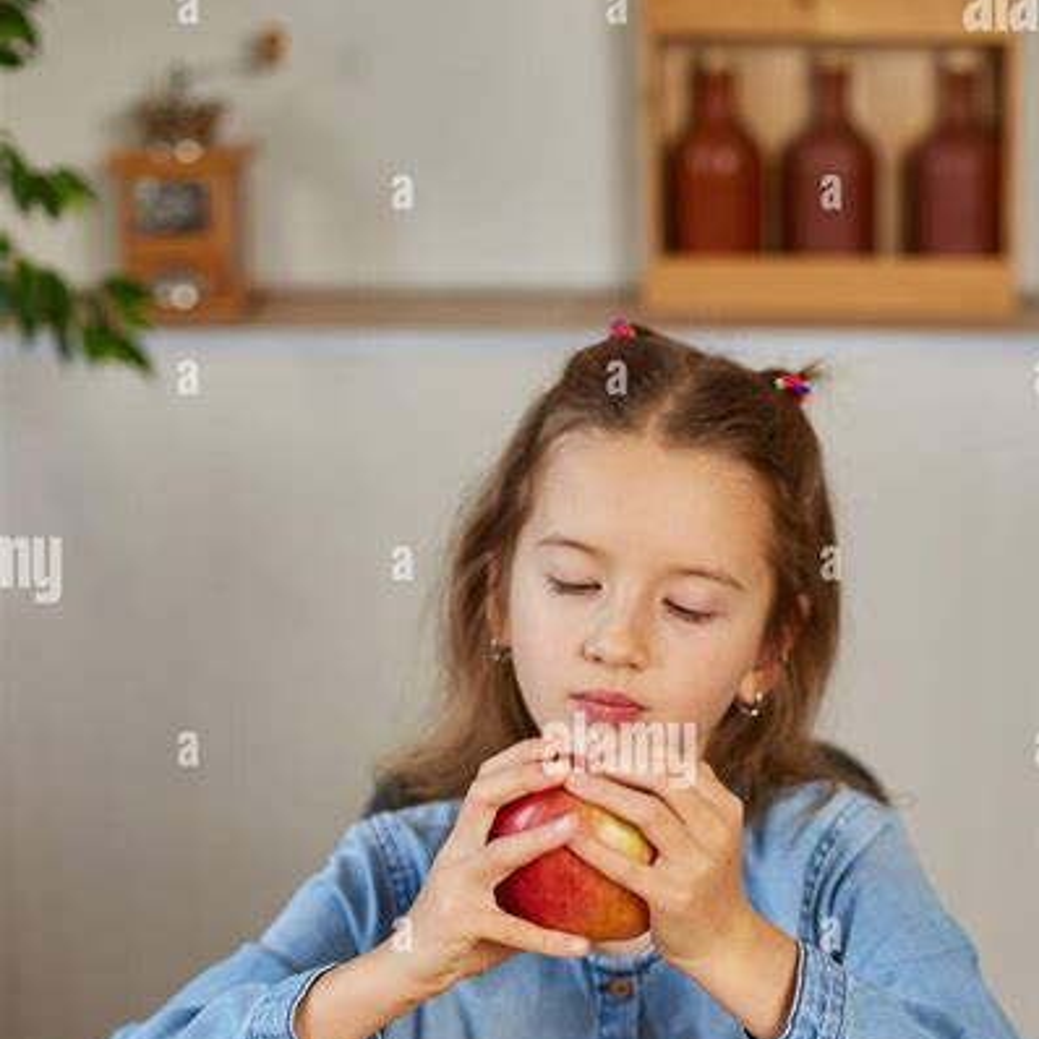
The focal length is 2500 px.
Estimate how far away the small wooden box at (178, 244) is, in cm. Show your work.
Edge pixels: (184, 145), (182, 325)
True span ≈ 22.3 cm
Apparent span = sqrt((184 - 182)^2 + (325 - 145)^2) = 180 px
Distance from the camera = focal length * true span / apparent span = 2500 * 22.3 / 180 = 309.7 cm
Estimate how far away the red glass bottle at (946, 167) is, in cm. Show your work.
Edge pixels: (952, 53), (951, 258)
True span ≈ 24.8 cm
Apparent span = sqrt((952 - 951)^2 + (258 - 53)^2) = 205 px
Distance from the camera = focal length * true span / apparent span = 2500 * 24.8 / 205 = 302.4 cm
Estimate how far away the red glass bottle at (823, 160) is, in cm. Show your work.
Edge pixels: (829, 63), (828, 257)
True span ≈ 23.5 cm
Apparent span = sqrt((829 - 828)^2 + (257 - 63)^2) = 194 px
Distance from the camera = focal length * true span / apparent span = 2500 * 23.5 / 194 = 302.8 cm
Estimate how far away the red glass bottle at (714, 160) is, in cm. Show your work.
Edge pixels: (713, 65), (713, 256)
True span ≈ 23.2 cm
Apparent span = 256 - 65 = 191 px
Distance from the camera = focal length * true span / apparent span = 2500 * 23.2 / 191 = 303.7 cm
